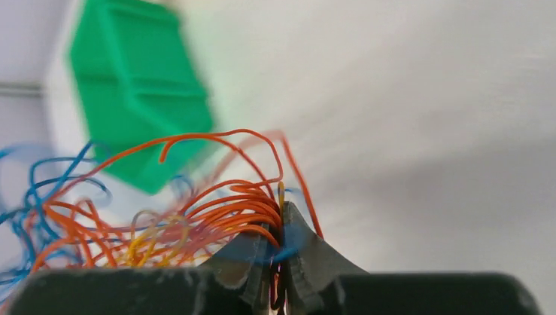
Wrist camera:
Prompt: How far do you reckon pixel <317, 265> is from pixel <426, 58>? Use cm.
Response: 14.5cm

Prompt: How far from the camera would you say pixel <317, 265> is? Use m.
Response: 0.075m

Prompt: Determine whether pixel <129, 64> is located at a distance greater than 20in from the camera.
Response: no

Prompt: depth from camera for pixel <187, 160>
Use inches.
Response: 12.6in

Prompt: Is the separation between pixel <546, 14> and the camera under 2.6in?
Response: no

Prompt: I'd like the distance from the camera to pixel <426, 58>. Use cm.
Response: 17.4cm

